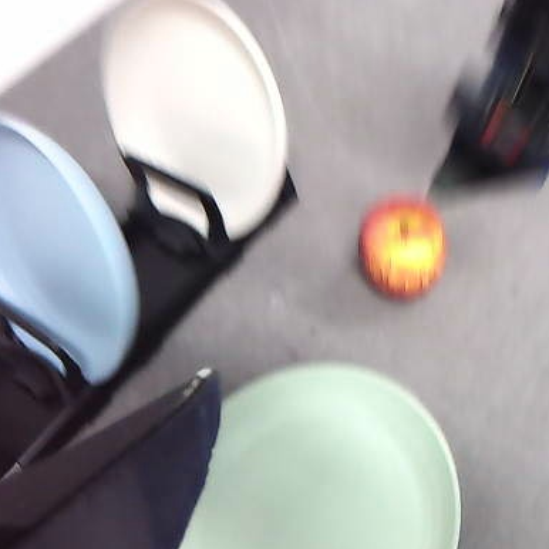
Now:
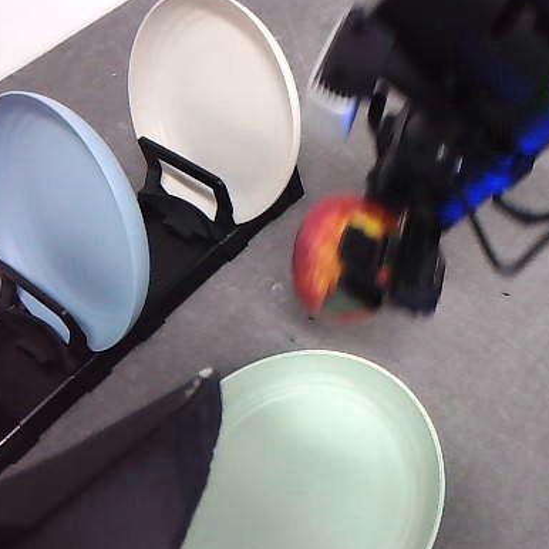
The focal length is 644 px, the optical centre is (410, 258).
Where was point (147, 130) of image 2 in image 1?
[129, 142]
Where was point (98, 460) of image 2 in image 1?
on the gripper
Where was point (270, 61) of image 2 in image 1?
[250, 66]
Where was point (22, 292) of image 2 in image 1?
[13, 326]
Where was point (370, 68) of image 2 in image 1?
moved
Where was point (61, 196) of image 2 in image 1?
[43, 225]
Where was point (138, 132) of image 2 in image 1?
[121, 146]
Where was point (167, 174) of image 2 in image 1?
[154, 188]
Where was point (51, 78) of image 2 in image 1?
[34, 95]
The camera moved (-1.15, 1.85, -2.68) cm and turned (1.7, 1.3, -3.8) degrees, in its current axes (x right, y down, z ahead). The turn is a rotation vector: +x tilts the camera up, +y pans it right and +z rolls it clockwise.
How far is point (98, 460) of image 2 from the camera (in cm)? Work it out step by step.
Same point in image 1: it moves with the camera, so can't triangulate
Depth by eye ≈ 9.2 cm
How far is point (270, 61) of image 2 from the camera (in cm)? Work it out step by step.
Same point in image 1: (250, 66)
Lens distortion: small
Corrected for the turn = (250, 66) rotated by (-1.7, -1.3, 3.8) degrees = (248, 75)
Shift in x = 248 − 270 = -22 px
Pixels from centre = 248 − 410 = -162 px
Depth = (focal length × move right − pixels from centre × move ahead) / shift = (644 × (-1.15) − (-162) × (-2.68)) / (-22) = (-740.6 − 434.16) / (-22) = -1174.76 / (-22) = 53.4 cm
